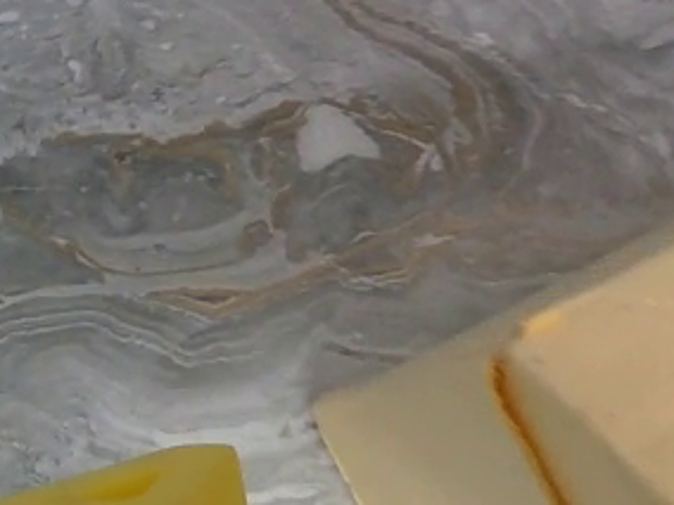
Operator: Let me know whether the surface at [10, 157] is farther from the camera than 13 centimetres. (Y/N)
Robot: Y
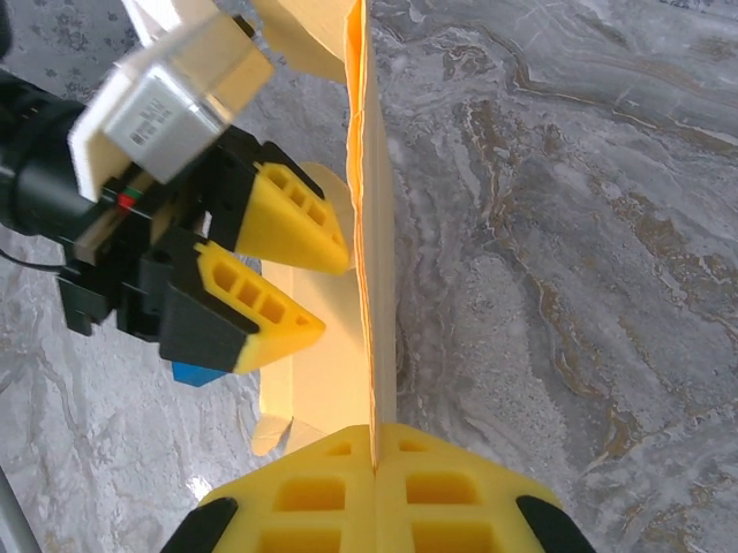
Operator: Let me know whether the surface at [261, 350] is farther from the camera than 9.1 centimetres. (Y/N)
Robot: Y
